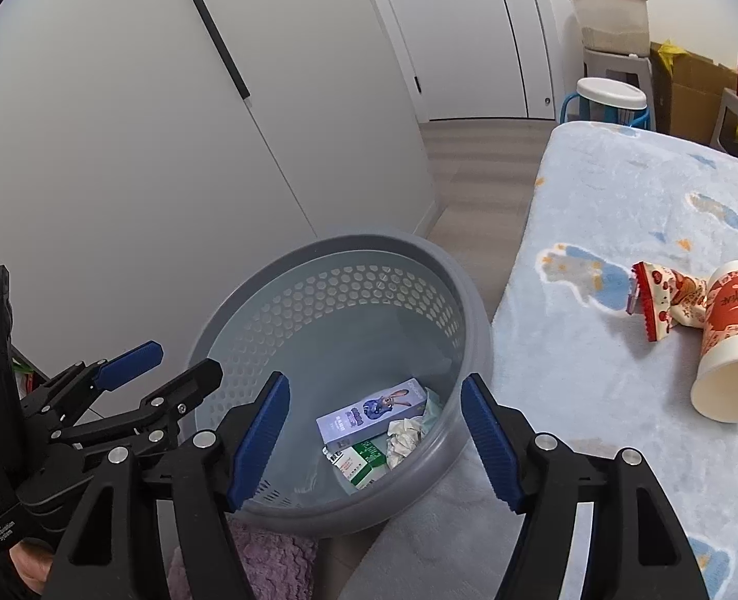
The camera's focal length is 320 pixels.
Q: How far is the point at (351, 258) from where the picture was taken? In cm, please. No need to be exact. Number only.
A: 32
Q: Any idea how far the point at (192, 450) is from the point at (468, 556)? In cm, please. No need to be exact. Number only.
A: 14
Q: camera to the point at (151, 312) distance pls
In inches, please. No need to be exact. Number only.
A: 15
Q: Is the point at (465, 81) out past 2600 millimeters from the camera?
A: no
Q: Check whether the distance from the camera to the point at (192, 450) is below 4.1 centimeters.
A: no
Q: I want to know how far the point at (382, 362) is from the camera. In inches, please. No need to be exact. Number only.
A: 17
